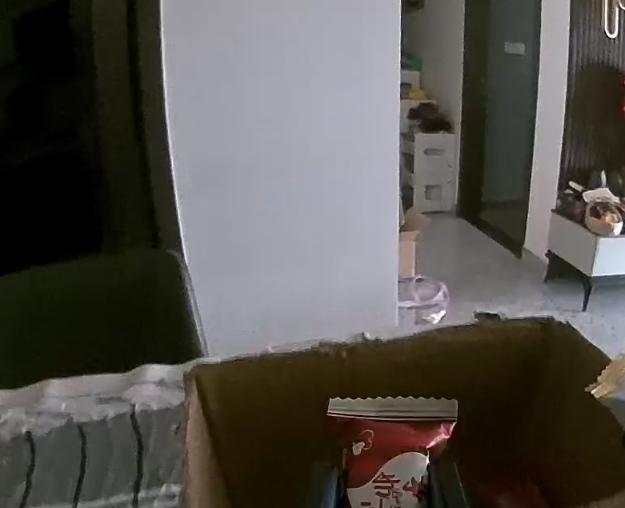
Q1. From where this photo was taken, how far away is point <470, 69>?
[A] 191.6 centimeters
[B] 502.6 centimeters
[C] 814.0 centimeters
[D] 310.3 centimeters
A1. [D] 310.3 centimeters

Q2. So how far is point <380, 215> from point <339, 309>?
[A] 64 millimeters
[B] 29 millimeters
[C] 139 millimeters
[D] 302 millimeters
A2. [D] 302 millimeters

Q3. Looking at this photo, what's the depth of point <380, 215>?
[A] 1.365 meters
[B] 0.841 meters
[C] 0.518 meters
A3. [A] 1.365 meters

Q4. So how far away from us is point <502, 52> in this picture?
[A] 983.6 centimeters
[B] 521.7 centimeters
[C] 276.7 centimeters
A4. [C] 276.7 centimeters

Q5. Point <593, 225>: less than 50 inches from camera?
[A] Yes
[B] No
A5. [B] No

